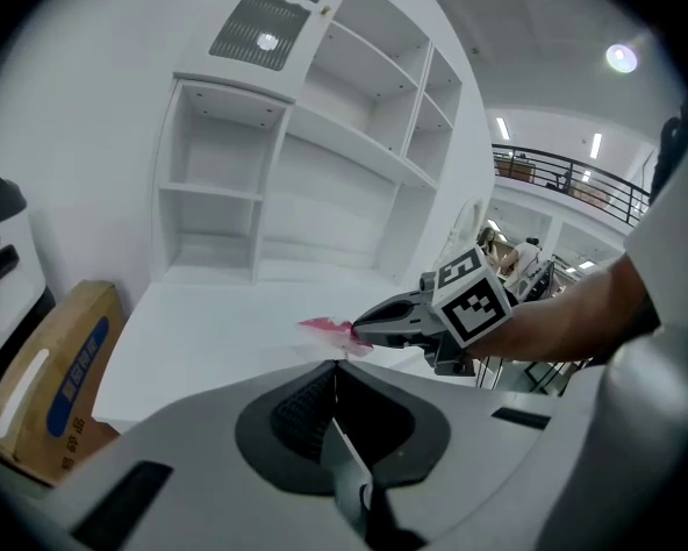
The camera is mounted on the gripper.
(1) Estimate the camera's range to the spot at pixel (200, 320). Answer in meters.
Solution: About 0.296 m.
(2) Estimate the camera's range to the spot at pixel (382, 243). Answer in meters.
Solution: About 1.006 m.
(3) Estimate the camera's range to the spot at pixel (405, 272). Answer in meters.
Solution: About 0.891 m.
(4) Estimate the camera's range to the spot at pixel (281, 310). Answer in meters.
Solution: About 0.422 m.
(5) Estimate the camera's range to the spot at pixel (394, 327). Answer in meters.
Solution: About 0.211 m.
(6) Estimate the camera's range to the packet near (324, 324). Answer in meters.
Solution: About 0.261 m.
